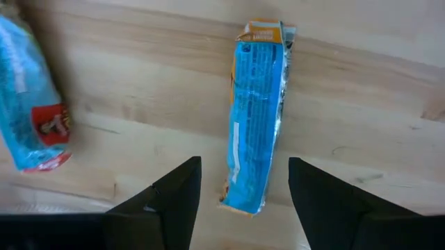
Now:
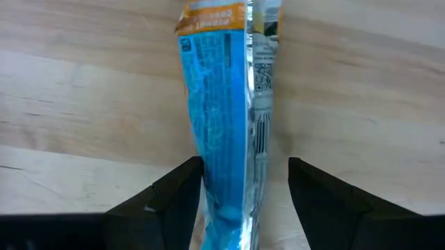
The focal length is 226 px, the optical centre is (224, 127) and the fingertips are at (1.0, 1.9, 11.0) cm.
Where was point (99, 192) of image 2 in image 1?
[163, 152]
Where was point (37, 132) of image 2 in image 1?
[131, 108]
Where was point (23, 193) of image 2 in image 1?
[116, 149]
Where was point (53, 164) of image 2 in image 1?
[138, 131]
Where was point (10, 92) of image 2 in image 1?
[120, 81]
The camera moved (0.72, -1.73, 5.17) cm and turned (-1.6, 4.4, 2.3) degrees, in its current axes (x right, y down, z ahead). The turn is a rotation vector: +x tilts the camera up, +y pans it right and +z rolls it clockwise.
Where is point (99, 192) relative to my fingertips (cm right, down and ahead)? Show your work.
In image 1: (163, 152)
Lens distortion: small
Without the rotation = (163, 152) rotated by (1.6, -4.4, -2.3) degrees = (145, 149)
Parallax in x = 145 - 99 = 46 px
Pixels from centre = 145 - 224 = -79 px
Depth = (focal length * move right - pixels from centre * move ahead) / parallax = (226 * 0.72 - (-79) * 5.17) / 46 = (162.72 - (-408.43)) / 46 = 571.15 / 46 = 12.4 cm
Right of the camera = (x - centre x) * depth / focal length = (99 - 224) * 12.4 / 226 = -6.9 cm
Down from the camera = (y - centre y) * depth / focal length = (192 - 127) * 12.4 / 226 = 3.6 cm
Offset = (right, down, depth) - fingertips = (-6.9, 3.6, 12.4) - (1.0, 1.9, 11.0) = (-7.9, 1.7, 1.4) cm
Between the fingers? no
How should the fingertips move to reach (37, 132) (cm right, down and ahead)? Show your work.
In image 1: (131, 108)
Lens distortion: small
Without the rotation = (131, 108) rotated by (1.6, -4.4, -2.3) degrees = (109, 105)
Parallax in x = 109 - 37 = 72 px
Pixels from centre = 109 - 224 = -115 px
Depth = (focal length * move right - pixels from centre * move ahead) / parallax = (226 * 0.72 - (-115) * 5.17) / 72 = (162.72 - (-594.55)) / 72 = 757.27 / 72 = 10.5 cm
Right of the camera = (x - centre x) * depth / focal length = (37 - 224) * 10.5 / 226 = -8.7 cm
Down from the camera = (y - centre y) * depth / focal length = (132 - 127) * 10.5 / 226 = 0.2 cm
Offset = (right, down, depth) - fingertips = (-8.7, 0.2, 10.5) - (1.0, 1.9, 11.0) = (-9.7, -1.7, -0.5) cm
Between the fingers? no
